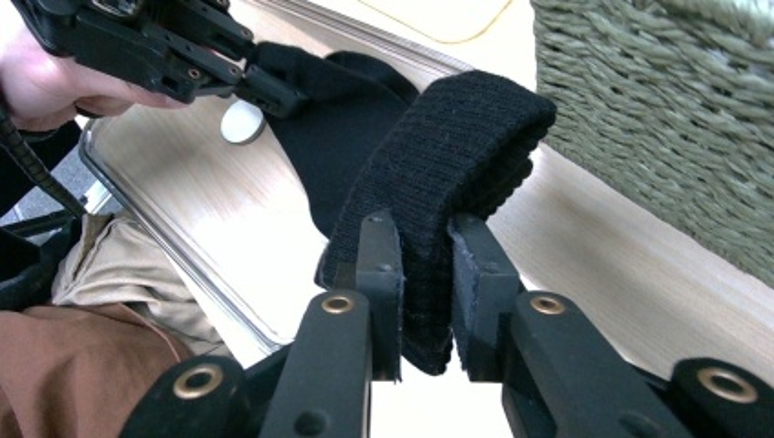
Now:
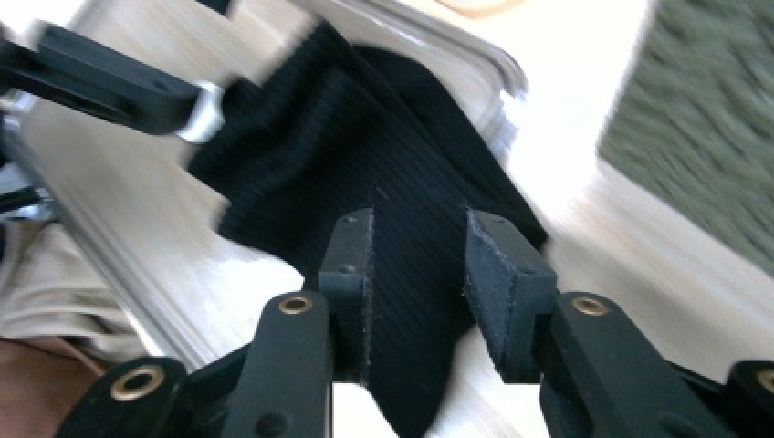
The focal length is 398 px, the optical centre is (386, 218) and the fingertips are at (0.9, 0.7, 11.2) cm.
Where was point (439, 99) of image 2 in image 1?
[409, 87]
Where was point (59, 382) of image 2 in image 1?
[125, 337]
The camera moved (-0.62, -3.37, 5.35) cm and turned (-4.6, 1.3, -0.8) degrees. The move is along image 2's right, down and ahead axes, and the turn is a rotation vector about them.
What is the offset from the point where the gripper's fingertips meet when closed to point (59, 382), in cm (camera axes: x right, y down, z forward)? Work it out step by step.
Match in image 1: (125, 337)
Lens distortion: small
Without the rotation = (125, 337) rotated by (4.6, -1.3, 0.8) degrees = (116, 301)
Shift in y = 301 - 382 = -81 px
Pixels from centre = 301 - 218 = 83 px
Depth = (focal length * move down - pixels from centre * move ahead) / shift = (398 * (-3.37) - 83 * 5.35) / (-81) = (-1341.26 - 444.05) / (-81) = -1785.31 / (-81) = 22.0 cm
Right of the camera: about -18.3 cm
Down from the camera: about 9.2 cm
From the fingertips = (right, down, depth) - fingertips = (-18.3, 9.2, 22.0) - (0.9, 0.7, 11.2) = (-19.2, 8.5, 10.8) cm
Between the fingers? no
